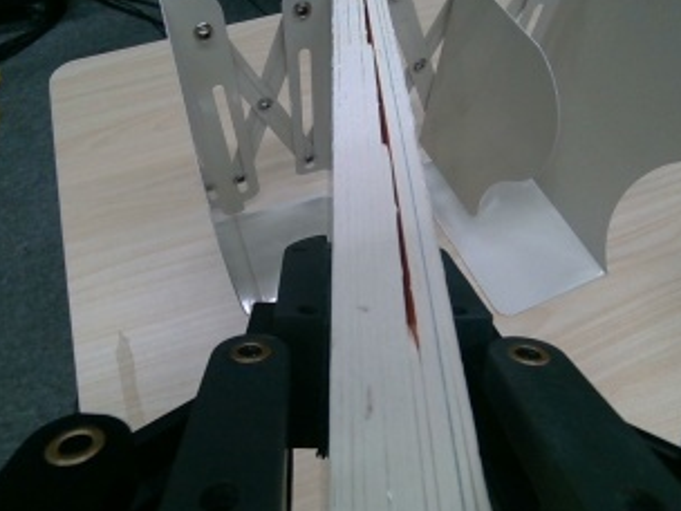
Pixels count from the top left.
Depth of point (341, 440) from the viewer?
~2.5 in
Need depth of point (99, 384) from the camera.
~11.6 in
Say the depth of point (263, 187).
~14.5 in
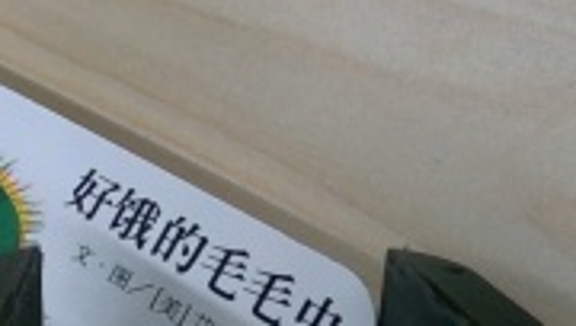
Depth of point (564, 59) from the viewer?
~5.2 in
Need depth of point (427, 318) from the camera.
~3.4 in
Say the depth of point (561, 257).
~4.8 in
